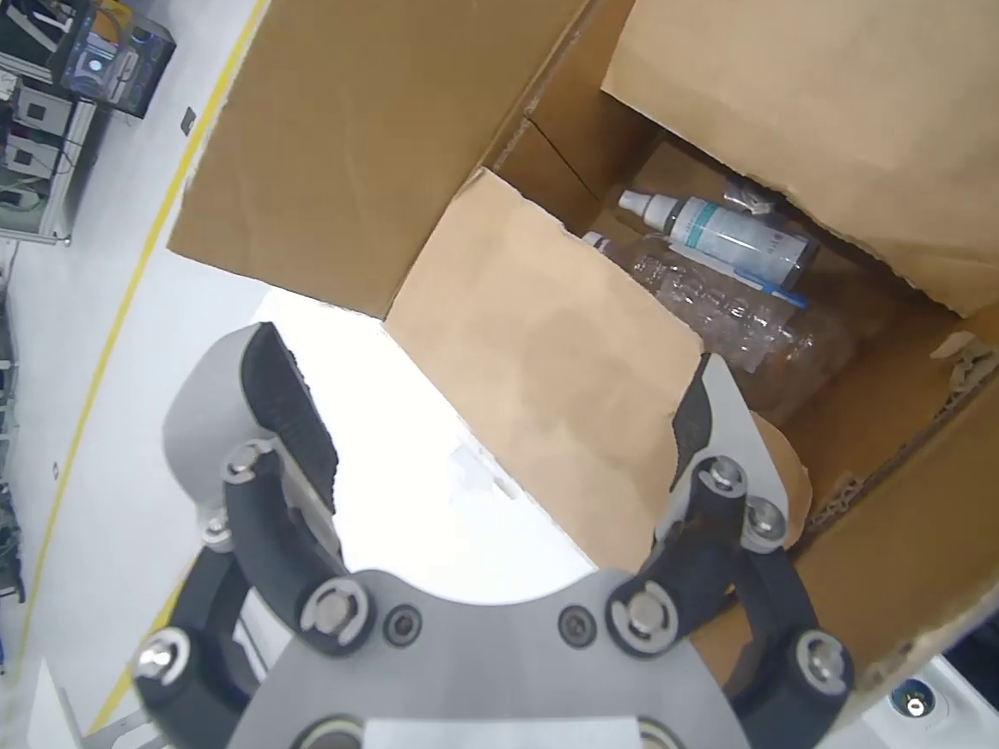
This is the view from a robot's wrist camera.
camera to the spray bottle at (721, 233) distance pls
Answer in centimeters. 28
